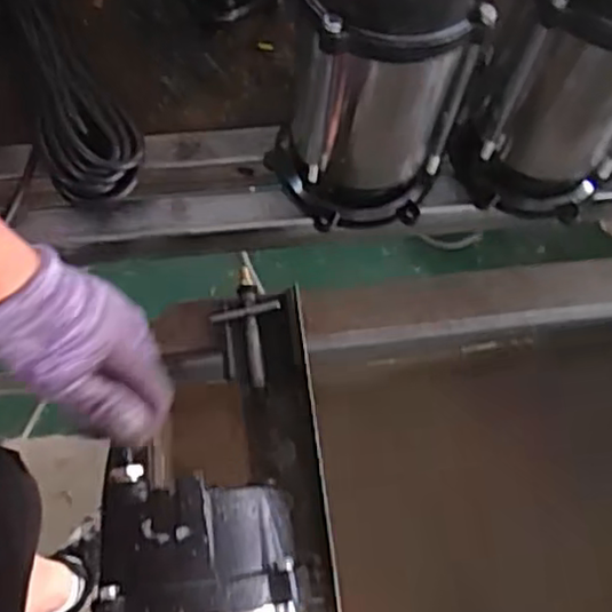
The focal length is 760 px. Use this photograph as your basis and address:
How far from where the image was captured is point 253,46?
2.336ft

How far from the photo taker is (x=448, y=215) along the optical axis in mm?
671

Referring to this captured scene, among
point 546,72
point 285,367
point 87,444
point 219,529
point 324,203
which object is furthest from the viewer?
point 87,444

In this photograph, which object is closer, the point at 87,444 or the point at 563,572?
the point at 563,572

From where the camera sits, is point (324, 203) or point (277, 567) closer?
point (277, 567)

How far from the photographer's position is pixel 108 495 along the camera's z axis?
48.3cm

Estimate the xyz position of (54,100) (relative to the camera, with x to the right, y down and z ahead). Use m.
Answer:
(-0.209, -0.171, 0.612)

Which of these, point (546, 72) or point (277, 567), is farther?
point (546, 72)

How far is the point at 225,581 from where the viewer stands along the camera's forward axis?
430 mm

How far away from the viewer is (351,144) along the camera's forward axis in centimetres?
56.6

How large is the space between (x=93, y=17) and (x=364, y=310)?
1.304 ft

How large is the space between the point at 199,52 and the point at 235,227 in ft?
0.595

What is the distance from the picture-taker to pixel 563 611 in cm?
58.4

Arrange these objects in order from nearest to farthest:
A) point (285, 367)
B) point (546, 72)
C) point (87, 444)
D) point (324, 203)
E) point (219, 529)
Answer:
point (219, 529)
point (546, 72)
point (285, 367)
point (324, 203)
point (87, 444)

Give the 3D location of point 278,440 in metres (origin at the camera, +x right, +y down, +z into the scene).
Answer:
(-0.021, 0.098, 0.585)

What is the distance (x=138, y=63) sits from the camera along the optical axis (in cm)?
69.6

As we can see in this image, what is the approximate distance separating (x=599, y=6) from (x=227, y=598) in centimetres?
39.9

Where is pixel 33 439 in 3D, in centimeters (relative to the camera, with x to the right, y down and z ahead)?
(-46.9, 22.5, 135.2)

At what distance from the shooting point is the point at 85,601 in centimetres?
121.0

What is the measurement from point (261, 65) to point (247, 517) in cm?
43.3

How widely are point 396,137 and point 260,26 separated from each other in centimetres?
23.7

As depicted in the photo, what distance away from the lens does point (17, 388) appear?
1234 mm

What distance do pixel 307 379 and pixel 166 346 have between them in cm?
11.4
